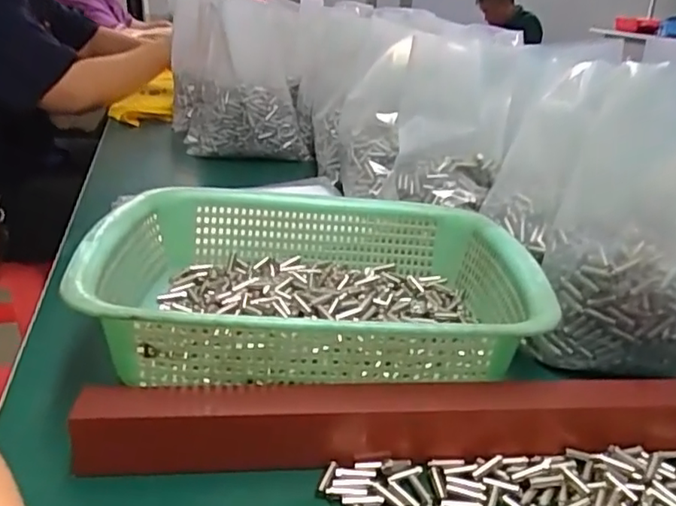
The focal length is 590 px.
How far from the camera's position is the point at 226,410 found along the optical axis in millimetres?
312

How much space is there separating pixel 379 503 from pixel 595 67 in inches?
12.76

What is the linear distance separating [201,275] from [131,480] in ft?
0.667

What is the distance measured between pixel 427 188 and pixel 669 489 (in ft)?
1.098

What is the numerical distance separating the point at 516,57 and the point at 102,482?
503 millimetres

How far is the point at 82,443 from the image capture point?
0.309 m

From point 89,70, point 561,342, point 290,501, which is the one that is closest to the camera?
point 290,501

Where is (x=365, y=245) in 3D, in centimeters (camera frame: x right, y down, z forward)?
(2.5, -0.6, 53.0)

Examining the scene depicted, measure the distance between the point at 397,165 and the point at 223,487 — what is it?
0.377 meters

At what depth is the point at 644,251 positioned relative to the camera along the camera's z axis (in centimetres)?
39.4

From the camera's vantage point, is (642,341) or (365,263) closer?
(642,341)

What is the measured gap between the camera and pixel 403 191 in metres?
0.580

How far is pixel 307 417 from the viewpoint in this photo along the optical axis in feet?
1.046

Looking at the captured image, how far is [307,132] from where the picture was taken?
0.910 m

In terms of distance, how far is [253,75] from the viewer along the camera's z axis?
1014 millimetres

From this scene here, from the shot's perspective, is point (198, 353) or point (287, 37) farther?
point (287, 37)

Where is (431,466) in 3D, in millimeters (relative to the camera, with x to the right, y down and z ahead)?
(52, 118, 327)

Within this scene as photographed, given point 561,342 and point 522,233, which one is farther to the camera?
point 522,233

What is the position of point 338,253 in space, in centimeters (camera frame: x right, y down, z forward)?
(0.1, 0.0, 52.7)

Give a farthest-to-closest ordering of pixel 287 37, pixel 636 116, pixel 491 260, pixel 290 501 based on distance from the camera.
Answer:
pixel 287 37, pixel 491 260, pixel 636 116, pixel 290 501

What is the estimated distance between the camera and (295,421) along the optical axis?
0.317m

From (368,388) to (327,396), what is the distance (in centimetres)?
2.4

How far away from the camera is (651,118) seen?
37.1cm
